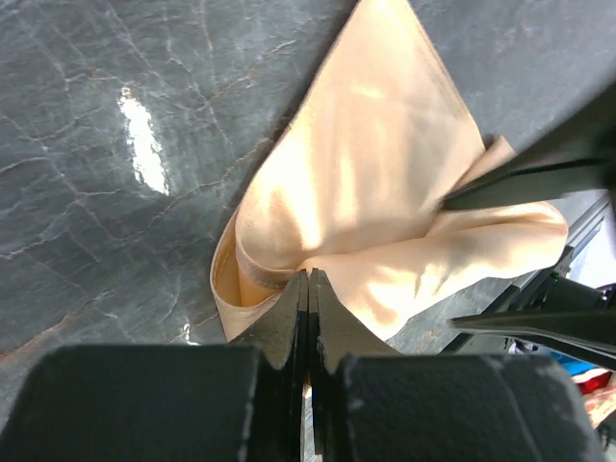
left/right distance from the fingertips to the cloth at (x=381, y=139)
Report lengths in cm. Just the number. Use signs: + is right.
3.4

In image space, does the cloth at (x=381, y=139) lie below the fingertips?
no

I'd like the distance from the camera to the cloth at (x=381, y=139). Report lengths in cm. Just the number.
17.9

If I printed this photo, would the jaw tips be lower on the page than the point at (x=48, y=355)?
no

